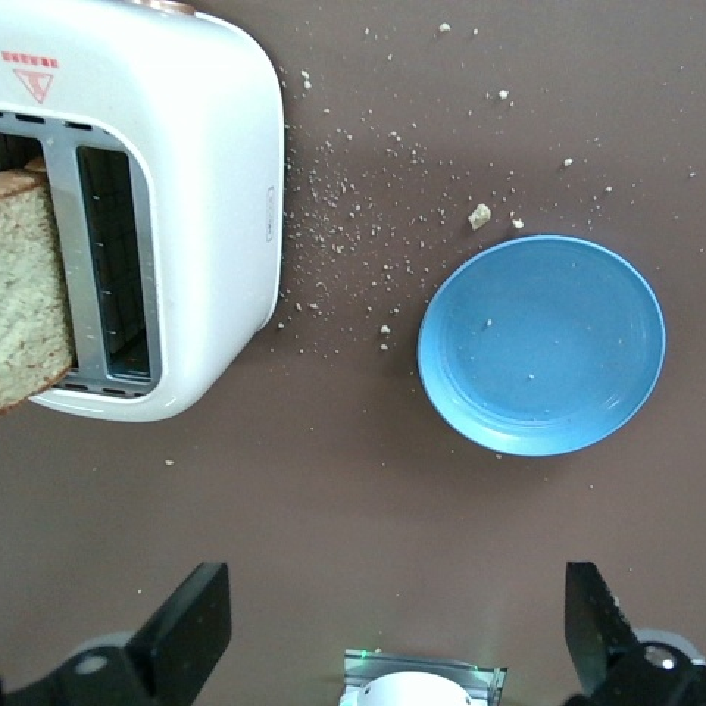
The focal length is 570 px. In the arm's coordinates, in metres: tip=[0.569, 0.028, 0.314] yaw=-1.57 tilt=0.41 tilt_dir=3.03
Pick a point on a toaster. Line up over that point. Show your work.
Toaster: pixel (147, 102)
Going straight down, the gripper lands at: (441, 244)
Gap right in the image ≈ -0.127 m
Gap up in the image ≈ 0.115 m
Image right, in the arm's axes = (cos(yaw), sin(yaw)) = (cos(-1.57), sin(-1.57)) = (0.001, -1.000)
Image up, in the arm's axes = (-sin(yaw), cos(yaw)) = (1.000, 0.001)
Move = gap right * image right + gap up * image up = -0.127 * (0.001, -1.000) + 0.115 * (1.000, 0.001) = (0.115, 0.127) m
New position = tip + move = (0.569, 0.028) + (0.115, 0.127) = (0.684, 0.155) m
Length of the move = sqrt(0.115^2 + 0.127^2) = 0.171 m
Already lined up (within 0.02 m)? 0.171 >= 0.02, so no
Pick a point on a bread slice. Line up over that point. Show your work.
Bread slice: pixel (16, 344)
Going straight down, the gripper lands at: (441, 244)
Gap right in the image ≈ -0.207 m
Gap up in the image ≈ 0.007 m (measured in the arm's xy plane; from this camera angle, the point appears below the landing spot)
Image right, in the arm's axes = (cos(yaw), sin(yaw)) = (cos(-1.57), sin(-1.57)) = (0.001, -1.000)
Image up, in the arm's axes = (-sin(yaw), cos(yaw)) = (1.000, 0.001)
Move = gap right * image right + gap up * image up = -0.207 * (0.001, -1.000) + 0.007 * (1.000, 0.001) = (0.007, 0.207) m
New position = tip + move = (0.569, 0.028) + (0.007, 0.207) = (0.576, 0.235) m
Length of the move = sqrt(0.007^2 + 0.207^2) = 0.207 m
Already lined up (within 0.02 m)? 0.207 >= 0.02, so no
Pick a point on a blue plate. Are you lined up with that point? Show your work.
Blue plate: pixel (543, 334)
Going straight down, the gripper lands at: (441, 244)
Gap right in the image ≈ 0.084 m
Gap up in the image ≈ -0.075 m
Image right, in the arm's axes = (cos(yaw), sin(yaw)) = (cos(-1.57), sin(-1.57)) = (0.001, -1.000)
Image up, in the arm's axes = (-sin(yaw), cos(yaw)) = (1.000, 0.001)
Move = gap right * image right + gap up * image up = 0.084 * (0.001, -1.000) + (-0.075) * (1.000, 0.001) = (-0.075, -0.084) m
New position = tip + move = (0.569, 0.028) + (-0.075, -0.084) = (0.494, -0.056) m
Length of the move = sqrt((-0.075)^2 + (-0.084)^2) = 0.113 m
Lined up (within 0.02 m)? 0.113 >= 0.02, so no
